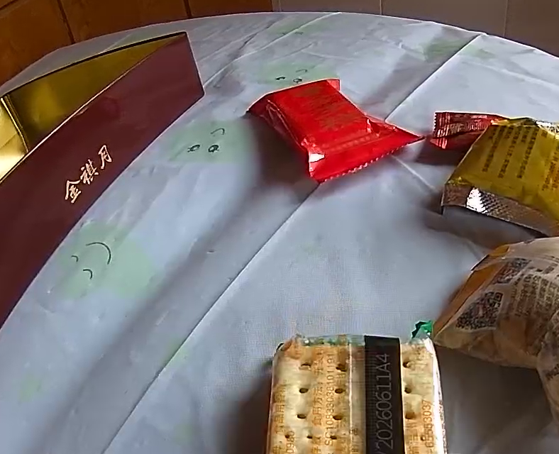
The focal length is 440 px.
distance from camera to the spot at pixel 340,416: 102mm
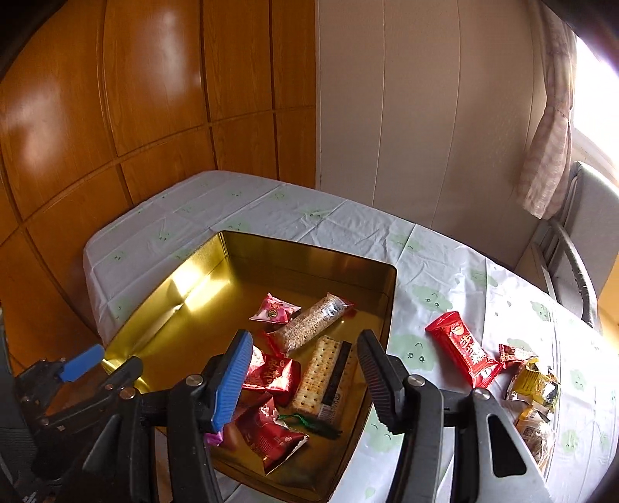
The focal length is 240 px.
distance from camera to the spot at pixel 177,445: 44mm
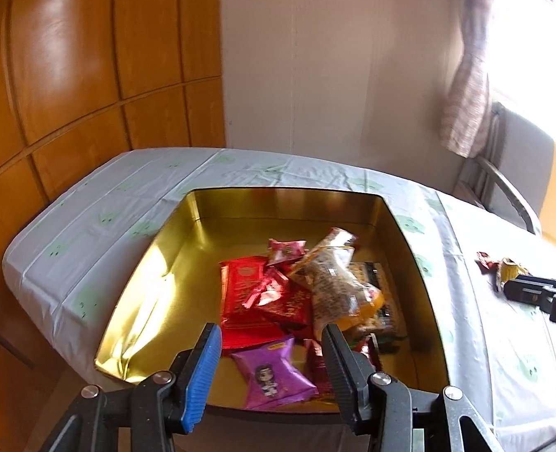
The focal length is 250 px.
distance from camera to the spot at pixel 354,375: 71mm
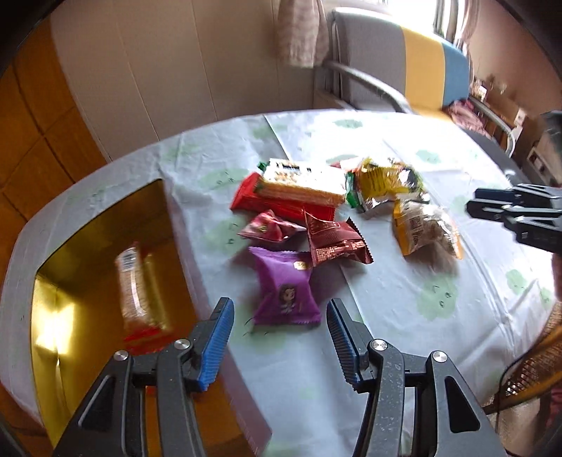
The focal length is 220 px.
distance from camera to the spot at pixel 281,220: 218mm
